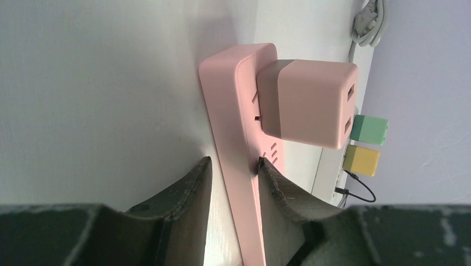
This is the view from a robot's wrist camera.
<question>From the camera's view, which side of the pink plug adapter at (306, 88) faces away from the pink power strip, right or left, so a sideways reach there won't hit the pink power strip?
[1] left [2] right</question>
<answer>2</answer>
<question>If the camera image were flipped horizontally, on which side of the pink power strip would the pink plug adapter appear, left or right?
[1] left [2] right</question>
<answer>1</answer>
